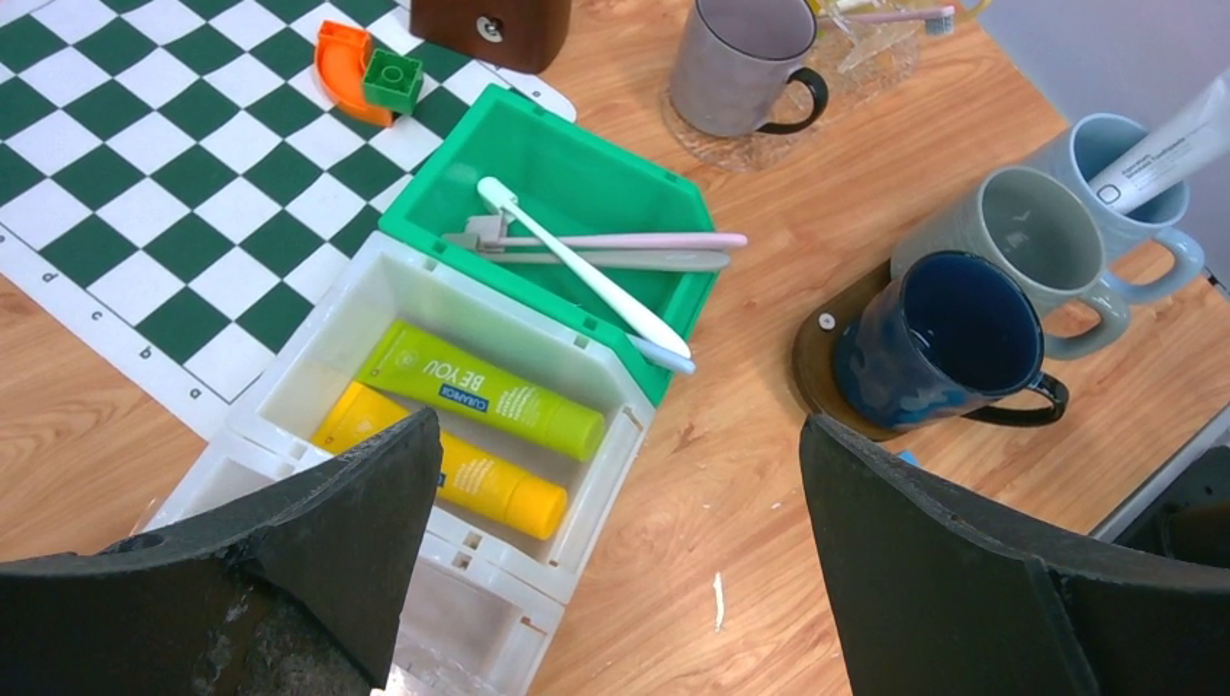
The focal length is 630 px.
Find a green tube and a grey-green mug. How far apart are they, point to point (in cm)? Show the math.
Green tube: pixel (417, 366), depth ≈ 36.5 cm
Grey-green mug: pixel (1018, 221), depth ≈ 42.1 cm
Gap in the image plane ≈ 39.9 cm
Depth gap = 42.1 − 36.5 = 5.6 cm
Total distance = √(gap in the image plane² + depth gap²) = √(39.9² + 5.6²) = 40.3 cm
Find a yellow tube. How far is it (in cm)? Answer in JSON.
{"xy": [489, 485], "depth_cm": 32.0}
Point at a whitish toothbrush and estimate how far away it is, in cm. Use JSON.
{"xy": [498, 196], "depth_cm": 40.8}
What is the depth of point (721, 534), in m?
0.386
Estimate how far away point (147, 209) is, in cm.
38.5
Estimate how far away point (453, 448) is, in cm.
33.4
